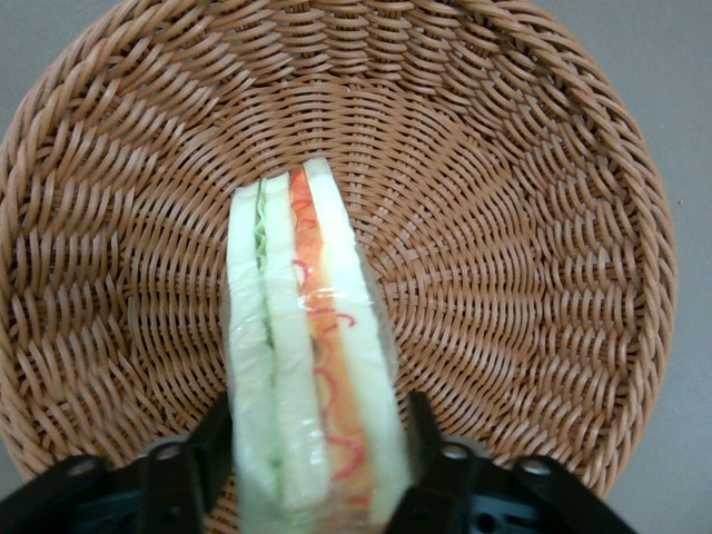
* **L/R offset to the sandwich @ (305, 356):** left 0.6 cm
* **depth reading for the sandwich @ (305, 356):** 14.1 cm
